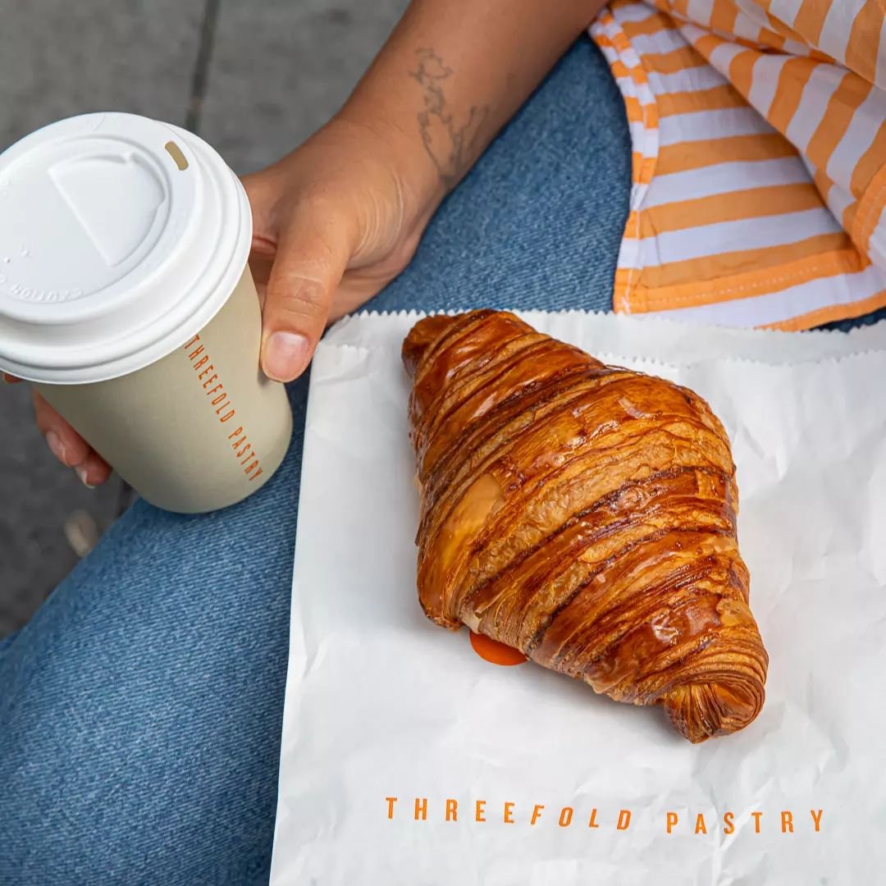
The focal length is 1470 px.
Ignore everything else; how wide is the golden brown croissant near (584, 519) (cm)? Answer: For the golden brown croissant near (584, 519), the width is 11.0 cm.
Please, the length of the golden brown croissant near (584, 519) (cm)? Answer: At its longest, the golden brown croissant near (584, 519) measures roughly 16.5 cm.
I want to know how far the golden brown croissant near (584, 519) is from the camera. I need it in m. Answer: Measured from the camera, the golden brown croissant near (584, 519) is 0.464 m away.
